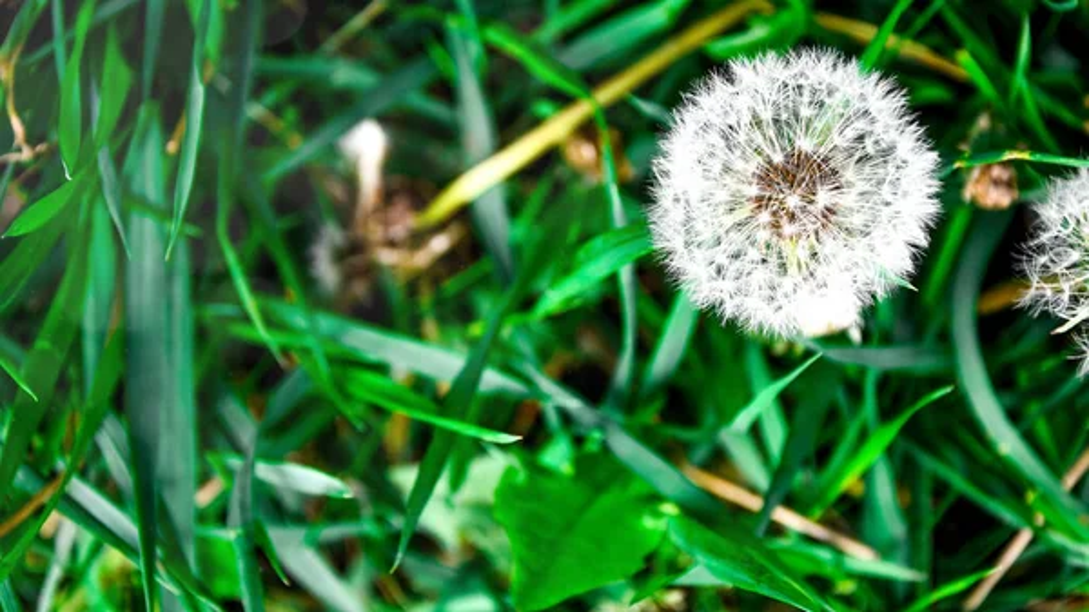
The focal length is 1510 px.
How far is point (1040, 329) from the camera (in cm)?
26.1
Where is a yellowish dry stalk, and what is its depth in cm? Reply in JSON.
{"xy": [777, 514], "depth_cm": 26.6}
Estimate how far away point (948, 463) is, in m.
0.27
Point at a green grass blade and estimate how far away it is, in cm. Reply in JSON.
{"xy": [383, 347], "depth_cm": 27.1}
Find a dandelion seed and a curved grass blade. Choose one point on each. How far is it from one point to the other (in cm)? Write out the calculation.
Dandelion seed: pixel (792, 193), depth ≈ 22.3 cm
Curved grass blade: pixel (981, 376), depth ≈ 25.4 cm
Difference in the image plane ≈ 4.7 cm
Depth difference = 25.4 - 22.3 = 3.1 cm
Distance = sqrt(difference in the image plane^2 + depth difference^2) = sqrt(4.7^2 + 3.1^2) = 5.6 cm
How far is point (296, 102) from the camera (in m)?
0.31
